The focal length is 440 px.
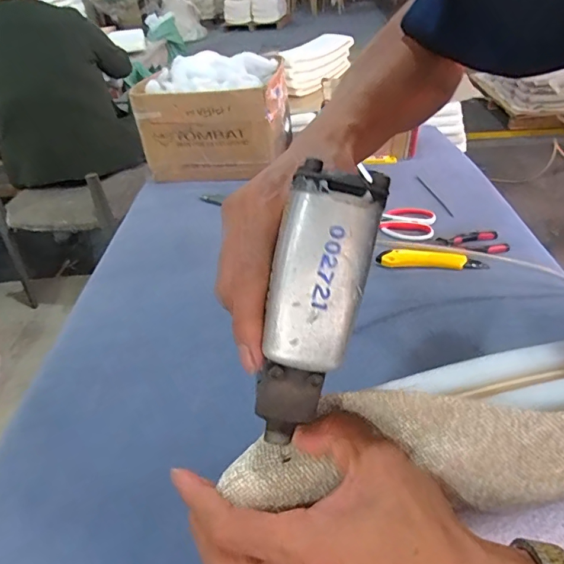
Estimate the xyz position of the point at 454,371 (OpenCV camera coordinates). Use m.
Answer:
(0.110, 0.057, 0.282)

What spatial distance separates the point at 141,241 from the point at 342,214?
2.346 ft

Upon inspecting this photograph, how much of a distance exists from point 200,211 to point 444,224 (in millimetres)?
459

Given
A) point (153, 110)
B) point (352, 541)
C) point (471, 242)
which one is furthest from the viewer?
point (153, 110)

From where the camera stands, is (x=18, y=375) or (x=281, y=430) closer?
(x=281, y=430)

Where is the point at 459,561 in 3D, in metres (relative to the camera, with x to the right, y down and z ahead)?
(0.079, 0.124, 0.198)

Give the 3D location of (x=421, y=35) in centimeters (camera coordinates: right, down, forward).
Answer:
(10.5, -18.5, 33.4)

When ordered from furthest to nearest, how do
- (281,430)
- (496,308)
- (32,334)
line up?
(32,334) > (496,308) > (281,430)

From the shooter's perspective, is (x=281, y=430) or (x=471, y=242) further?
(x=471, y=242)

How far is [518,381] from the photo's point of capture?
0.279 m

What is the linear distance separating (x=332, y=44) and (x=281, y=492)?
2.403 meters

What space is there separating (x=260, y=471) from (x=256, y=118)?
807mm

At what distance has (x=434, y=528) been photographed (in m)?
0.202

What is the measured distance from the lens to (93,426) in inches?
20.08

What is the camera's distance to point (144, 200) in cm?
98.4

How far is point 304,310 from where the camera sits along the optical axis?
0.647 feet

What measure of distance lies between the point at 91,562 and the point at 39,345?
1.568m

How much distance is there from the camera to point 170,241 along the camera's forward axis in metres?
0.819

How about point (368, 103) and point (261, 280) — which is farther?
point (368, 103)

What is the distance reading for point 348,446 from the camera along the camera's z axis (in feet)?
0.736

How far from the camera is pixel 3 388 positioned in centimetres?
152.1

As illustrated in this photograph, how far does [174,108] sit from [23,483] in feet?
2.318

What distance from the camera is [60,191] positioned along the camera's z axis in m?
1.801
